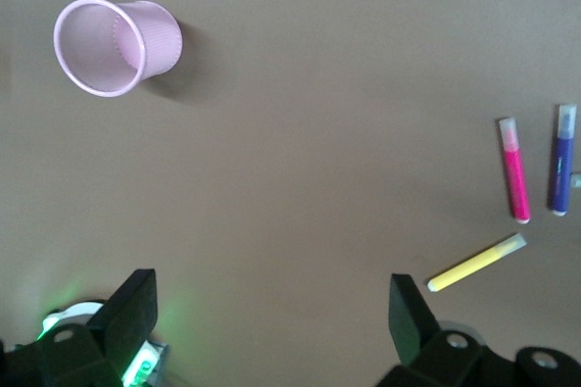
**Question:** If you cut the picture in two and binned the half with the pink marker at pixel (514, 182), which half, right or left, did you bin? Answer in JSON.
**Answer:** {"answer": "right"}

**Question:** A gripper heading camera-right to come level with the pink marker at pixel (514, 182) halts here. Which error is this, overshot or stopped short? Answer in JSON.
**Answer:** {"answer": "stopped short"}

